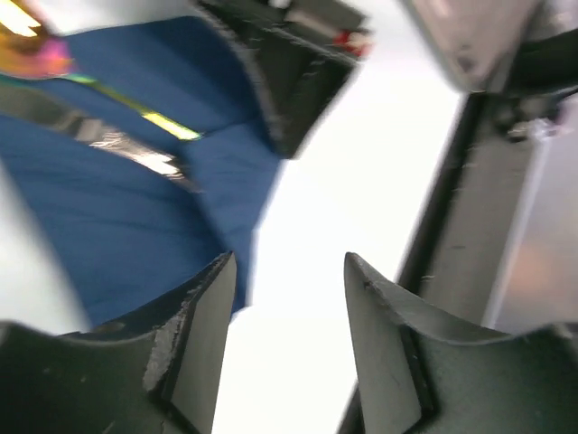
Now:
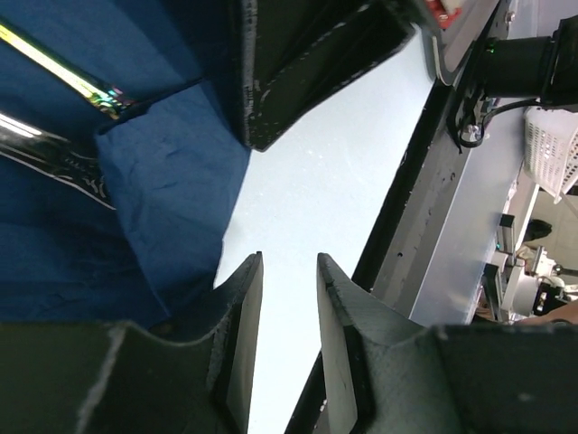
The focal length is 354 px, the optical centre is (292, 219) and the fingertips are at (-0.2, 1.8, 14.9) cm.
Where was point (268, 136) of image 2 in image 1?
[293, 149]
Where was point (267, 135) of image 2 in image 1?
[292, 147]
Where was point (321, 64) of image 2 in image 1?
[313, 99]
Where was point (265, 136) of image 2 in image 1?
[291, 149]
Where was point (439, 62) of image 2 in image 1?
[464, 74]
